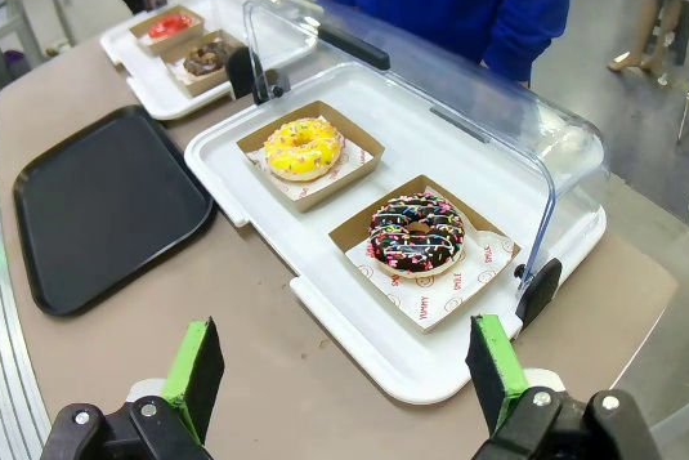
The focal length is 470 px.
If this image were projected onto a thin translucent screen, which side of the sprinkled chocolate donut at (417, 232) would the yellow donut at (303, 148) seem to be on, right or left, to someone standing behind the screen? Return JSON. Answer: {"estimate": "right"}
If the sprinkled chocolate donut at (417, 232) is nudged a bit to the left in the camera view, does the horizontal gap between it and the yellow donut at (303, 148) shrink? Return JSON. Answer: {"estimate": "yes"}
